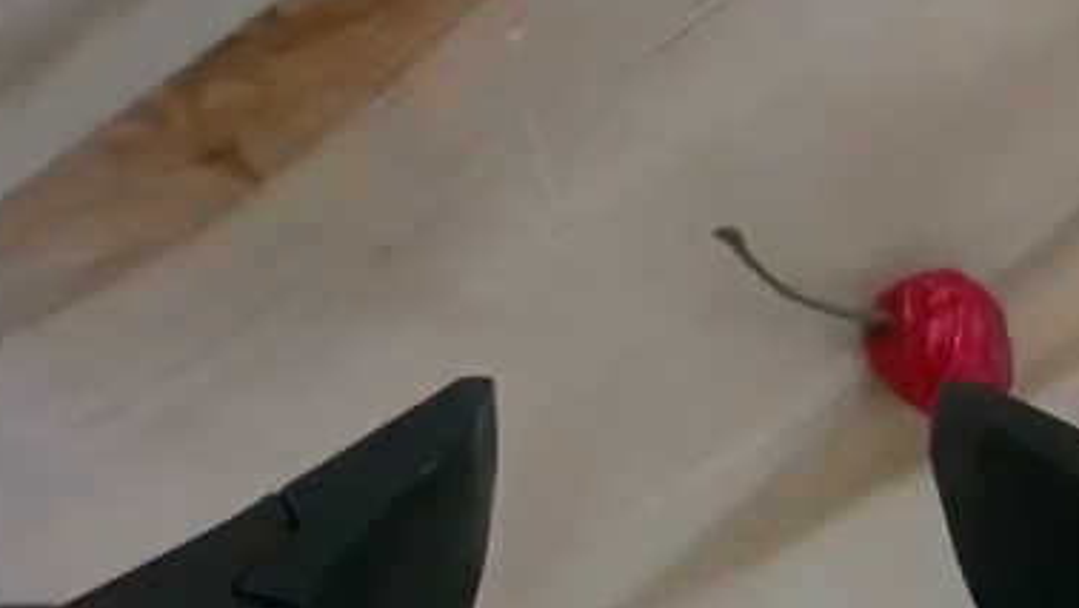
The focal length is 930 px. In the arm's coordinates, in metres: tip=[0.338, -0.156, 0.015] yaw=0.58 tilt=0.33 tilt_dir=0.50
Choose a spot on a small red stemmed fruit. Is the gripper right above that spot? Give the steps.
Small red stemmed fruit: pixel (943, 332)
Where the gripper would land: (657, 331)
Gap right in the image ≈ 0.041 m
Gap up in the image ≈ -0.001 m
Image right, in the arm's axes = (cos(yaw), sin(yaw)) = (cos(0.58), sin(0.58)) = (0.836, 0.548)
Image up, in the arm's axes = (-sin(yaw), cos(yaw)) = (-0.548, 0.836)
Move = gap right * image right + gap up * image up = 0.041 * (0.836, 0.548) + (-0.001) * (-0.548, 0.836) = (0.035, 0.022) m
New position = tip + move = (0.338, -0.156) + (0.035, 0.022) = (0.373, -0.134) m
Distance to move = sqrt(0.035^2 + 0.022^2) = 0.041 m
Lined up (within 0.02 m)? 0.041 >= 0.02, so no
